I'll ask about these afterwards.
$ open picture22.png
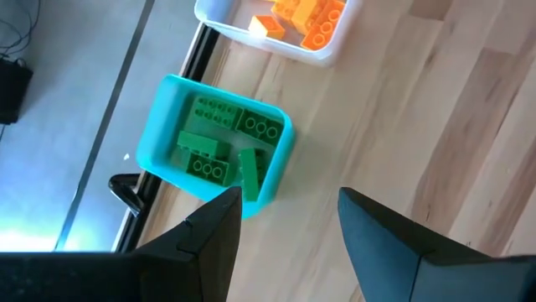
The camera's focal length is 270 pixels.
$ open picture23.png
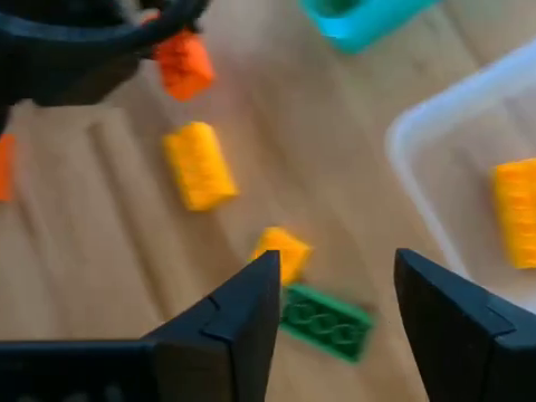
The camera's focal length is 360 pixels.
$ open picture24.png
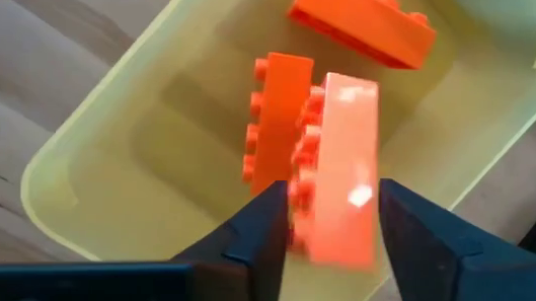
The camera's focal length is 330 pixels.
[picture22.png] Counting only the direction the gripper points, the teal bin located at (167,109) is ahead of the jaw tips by twenty-seven centimetres.
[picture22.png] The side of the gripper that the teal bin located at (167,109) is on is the left.
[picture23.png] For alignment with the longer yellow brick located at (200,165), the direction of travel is left.
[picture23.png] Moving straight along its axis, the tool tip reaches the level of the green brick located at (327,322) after eleven centimetres.
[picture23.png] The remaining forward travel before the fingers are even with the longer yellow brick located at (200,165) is seventeen centimetres.
